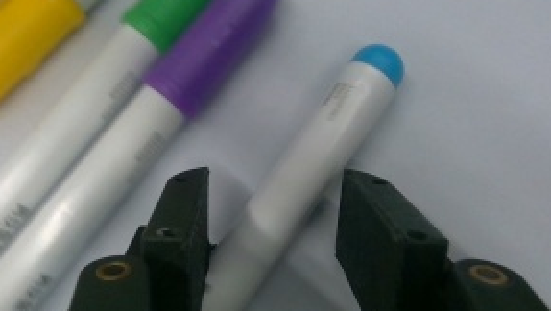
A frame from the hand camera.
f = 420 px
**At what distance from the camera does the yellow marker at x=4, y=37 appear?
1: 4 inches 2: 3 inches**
1: 4 inches

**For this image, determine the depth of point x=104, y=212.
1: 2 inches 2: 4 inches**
2: 4 inches

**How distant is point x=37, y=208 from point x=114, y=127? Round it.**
1 inch

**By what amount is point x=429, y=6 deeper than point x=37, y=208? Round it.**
1 inch

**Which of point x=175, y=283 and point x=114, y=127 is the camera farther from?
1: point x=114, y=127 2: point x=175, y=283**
1: point x=114, y=127

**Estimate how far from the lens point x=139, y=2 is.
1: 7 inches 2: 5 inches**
2: 5 inches

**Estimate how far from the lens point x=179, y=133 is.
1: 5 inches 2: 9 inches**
1: 5 inches

